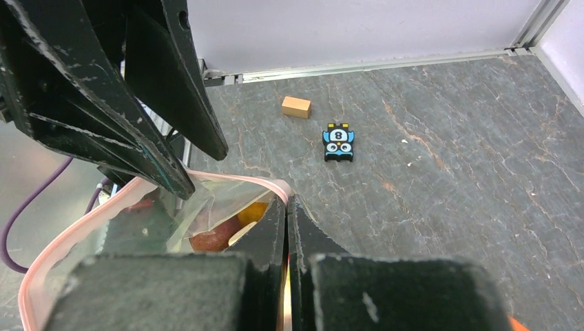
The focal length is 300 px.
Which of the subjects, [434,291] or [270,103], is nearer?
[434,291]

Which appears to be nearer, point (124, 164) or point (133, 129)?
point (133, 129)

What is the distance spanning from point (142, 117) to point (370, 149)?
43.3 centimetres

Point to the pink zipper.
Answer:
(260, 182)

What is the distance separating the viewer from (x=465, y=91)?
566 mm

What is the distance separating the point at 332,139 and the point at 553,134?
37.8 cm

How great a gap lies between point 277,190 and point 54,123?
0.380 feet

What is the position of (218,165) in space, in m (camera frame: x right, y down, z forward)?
(-0.126, -0.002, 0.521)

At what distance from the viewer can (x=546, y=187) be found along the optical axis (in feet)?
1.502

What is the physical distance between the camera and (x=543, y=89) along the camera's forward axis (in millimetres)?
555

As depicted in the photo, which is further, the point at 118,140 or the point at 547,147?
the point at 547,147

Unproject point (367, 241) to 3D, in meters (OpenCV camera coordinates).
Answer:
(0.112, 0.110, 0.435)

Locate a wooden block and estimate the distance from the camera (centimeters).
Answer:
(296, 106), 54.4 centimeters

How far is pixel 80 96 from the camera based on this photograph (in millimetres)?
133

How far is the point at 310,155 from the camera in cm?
51.7

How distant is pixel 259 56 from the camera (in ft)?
2.192

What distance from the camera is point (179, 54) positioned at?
15.0cm

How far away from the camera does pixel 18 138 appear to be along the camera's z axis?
580 mm

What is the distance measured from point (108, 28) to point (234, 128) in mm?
415

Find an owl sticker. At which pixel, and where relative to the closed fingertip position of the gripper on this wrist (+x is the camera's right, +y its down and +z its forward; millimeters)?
(337, 143), offset (82, -56, 355)
